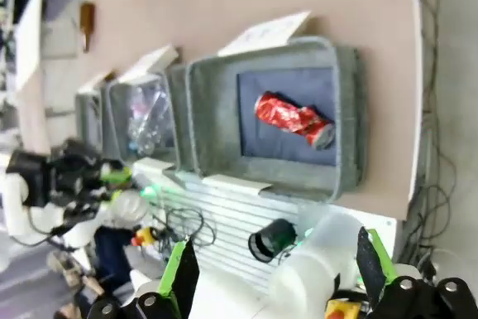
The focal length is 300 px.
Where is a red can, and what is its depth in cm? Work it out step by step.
Position in the image: (302, 121)
Edge pixels: (289, 131), (302, 107)
Span in pixels = sqrt((302 - 289)^2 + (131 - 107)^2) = 27 px
Actual span ≈ 4.3 cm
Depth = focal length * actual span / span in pixels = 300 * 4.3 / 27 = 47.8 cm
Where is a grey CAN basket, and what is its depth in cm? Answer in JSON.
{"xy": [210, 75], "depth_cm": 54.0}
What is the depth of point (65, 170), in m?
0.369
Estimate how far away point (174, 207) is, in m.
1.032
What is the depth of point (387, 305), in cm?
8.3
